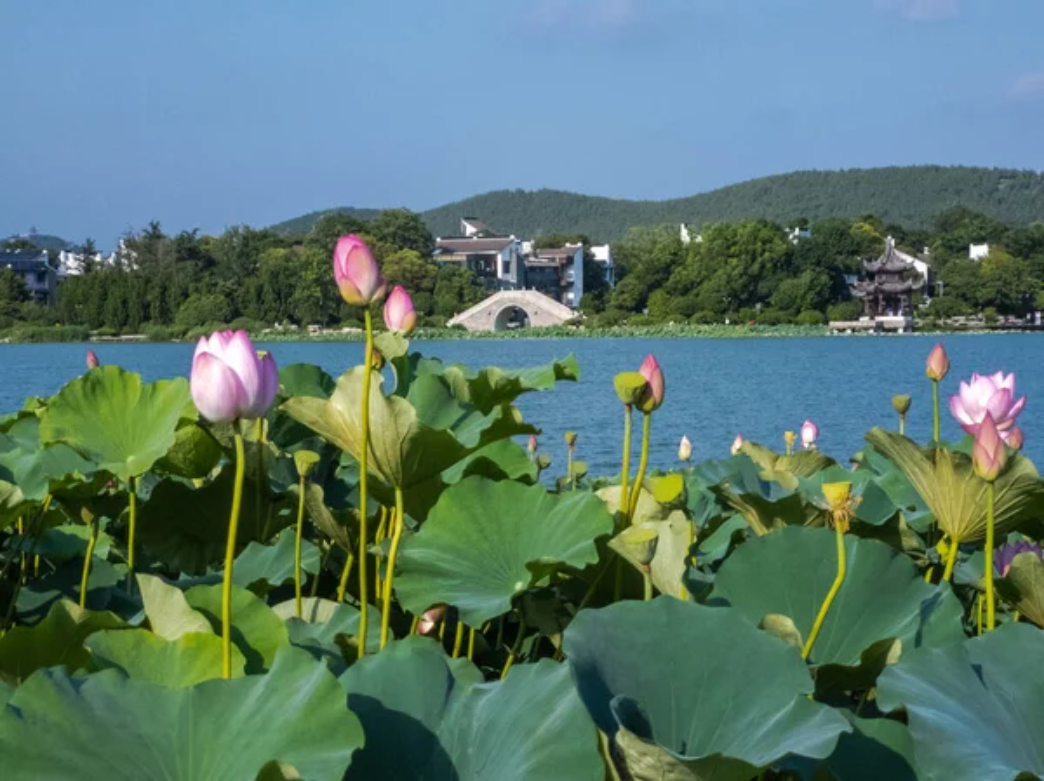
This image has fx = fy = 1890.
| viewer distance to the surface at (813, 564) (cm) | 286 |
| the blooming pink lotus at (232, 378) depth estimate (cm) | 261 |
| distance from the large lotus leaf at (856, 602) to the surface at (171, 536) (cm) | 144 |
